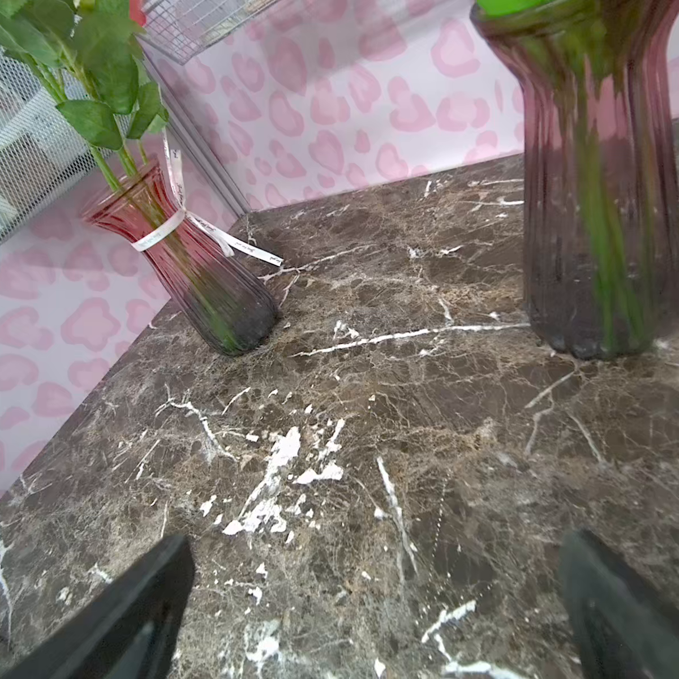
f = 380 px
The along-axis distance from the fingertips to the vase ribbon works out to 38.9 centimetres.
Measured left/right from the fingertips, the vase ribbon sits 16.7 centimetres left.
